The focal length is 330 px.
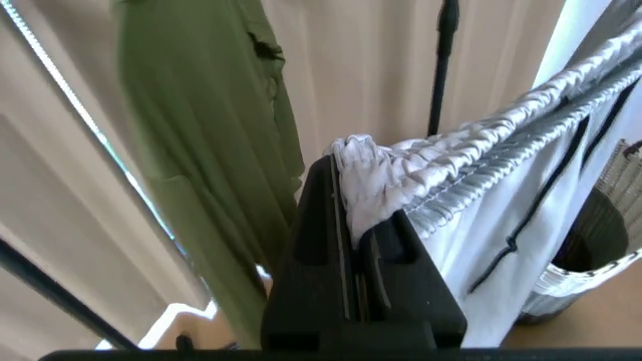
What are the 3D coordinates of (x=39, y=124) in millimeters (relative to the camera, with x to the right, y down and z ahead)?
(-448, -91, 520)

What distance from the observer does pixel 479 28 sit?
83.9 cm

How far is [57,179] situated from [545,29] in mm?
1280

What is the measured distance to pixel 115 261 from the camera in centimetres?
76.5

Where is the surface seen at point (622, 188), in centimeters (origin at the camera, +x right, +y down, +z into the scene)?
(70.8, 1.6, 75.3)

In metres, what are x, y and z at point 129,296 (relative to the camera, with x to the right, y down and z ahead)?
(-0.498, 0.304, 0.856)

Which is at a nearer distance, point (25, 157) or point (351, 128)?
point (25, 157)

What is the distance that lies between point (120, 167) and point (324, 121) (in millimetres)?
447

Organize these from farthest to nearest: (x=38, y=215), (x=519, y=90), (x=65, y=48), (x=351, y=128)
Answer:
(x=519, y=90) → (x=351, y=128) → (x=38, y=215) → (x=65, y=48)

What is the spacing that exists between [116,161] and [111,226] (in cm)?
16.8

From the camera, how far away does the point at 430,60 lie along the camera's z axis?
0.833m

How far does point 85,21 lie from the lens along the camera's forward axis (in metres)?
0.469

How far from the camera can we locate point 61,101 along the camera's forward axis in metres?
0.512

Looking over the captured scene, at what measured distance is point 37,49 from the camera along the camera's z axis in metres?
0.461

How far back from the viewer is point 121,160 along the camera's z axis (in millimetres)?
620

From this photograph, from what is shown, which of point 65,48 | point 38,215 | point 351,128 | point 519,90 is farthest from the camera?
point 519,90

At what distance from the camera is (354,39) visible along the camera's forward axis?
2.286 ft

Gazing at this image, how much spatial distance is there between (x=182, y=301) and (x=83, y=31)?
76.9 centimetres

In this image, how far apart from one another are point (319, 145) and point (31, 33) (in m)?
0.569

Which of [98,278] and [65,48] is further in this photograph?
[98,278]

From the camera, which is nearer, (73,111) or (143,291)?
(73,111)

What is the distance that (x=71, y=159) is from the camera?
1.894 feet

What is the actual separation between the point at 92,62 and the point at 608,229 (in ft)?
3.789
